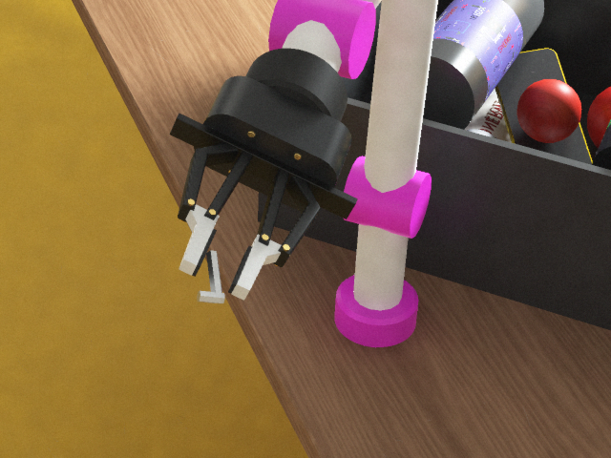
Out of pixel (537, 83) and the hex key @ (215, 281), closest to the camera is the hex key @ (215, 281).
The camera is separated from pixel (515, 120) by 1.55 m.
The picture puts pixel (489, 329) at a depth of 1.40 m.
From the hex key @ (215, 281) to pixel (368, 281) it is 0.44 m.
